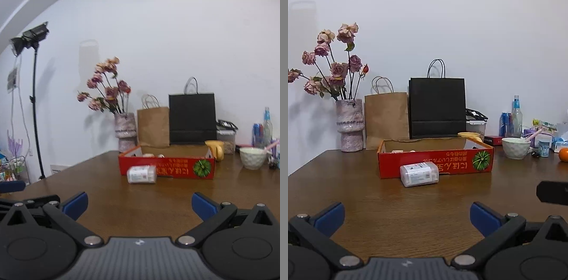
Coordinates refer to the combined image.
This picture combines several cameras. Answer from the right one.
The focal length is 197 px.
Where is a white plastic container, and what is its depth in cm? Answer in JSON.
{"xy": [419, 175], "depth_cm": 45.1}
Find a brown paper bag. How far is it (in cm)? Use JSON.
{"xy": [385, 118], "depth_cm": 90.1}
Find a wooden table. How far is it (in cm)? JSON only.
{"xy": [409, 203], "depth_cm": 38.3}
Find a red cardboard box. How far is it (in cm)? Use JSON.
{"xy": [435, 161], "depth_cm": 51.8}
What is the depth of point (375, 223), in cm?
31.5
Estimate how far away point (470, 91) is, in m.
0.953
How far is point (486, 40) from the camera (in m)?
0.885
